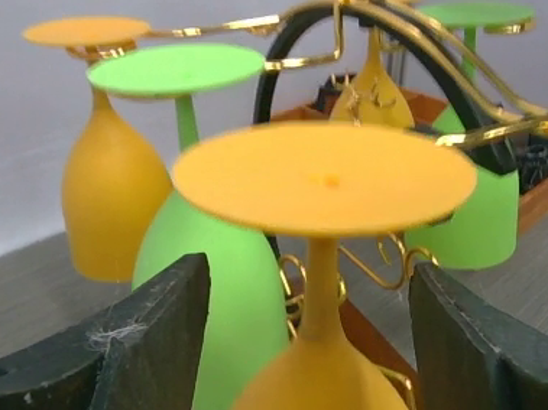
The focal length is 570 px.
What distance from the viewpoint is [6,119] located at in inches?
22.22

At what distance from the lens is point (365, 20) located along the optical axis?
0.901 feet

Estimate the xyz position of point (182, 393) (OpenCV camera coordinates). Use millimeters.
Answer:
(-19, 40, 122)

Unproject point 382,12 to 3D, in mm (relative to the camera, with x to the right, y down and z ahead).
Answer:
(51, -91, 264)

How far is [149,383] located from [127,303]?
0.02m

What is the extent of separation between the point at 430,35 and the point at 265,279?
0.474ft

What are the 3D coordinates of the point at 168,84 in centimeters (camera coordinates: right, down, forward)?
(-4.1, -4.7, 22.4)

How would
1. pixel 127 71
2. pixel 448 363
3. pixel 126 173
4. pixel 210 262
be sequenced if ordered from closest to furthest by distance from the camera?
pixel 448 363 < pixel 127 71 < pixel 210 262 < pixel 126 173

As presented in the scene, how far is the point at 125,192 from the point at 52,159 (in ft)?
0.85

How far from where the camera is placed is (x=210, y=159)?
0.480 feet

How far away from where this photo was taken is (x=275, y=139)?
0.525 feet

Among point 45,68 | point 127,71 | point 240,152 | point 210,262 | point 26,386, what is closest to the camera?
point 26,386

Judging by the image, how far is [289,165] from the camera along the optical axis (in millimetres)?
141

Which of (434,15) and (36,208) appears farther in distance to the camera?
(36,208)

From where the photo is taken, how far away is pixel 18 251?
0.59 m

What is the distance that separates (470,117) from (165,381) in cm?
16.6

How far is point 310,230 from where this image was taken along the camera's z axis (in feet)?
0.36

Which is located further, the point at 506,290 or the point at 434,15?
the point at 506,290

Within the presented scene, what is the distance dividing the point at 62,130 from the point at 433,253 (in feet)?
1.34

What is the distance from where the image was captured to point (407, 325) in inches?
19.21

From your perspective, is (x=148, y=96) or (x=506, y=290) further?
(x=506, y=290)

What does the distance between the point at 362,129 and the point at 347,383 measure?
0.242ft

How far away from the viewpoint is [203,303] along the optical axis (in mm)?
145
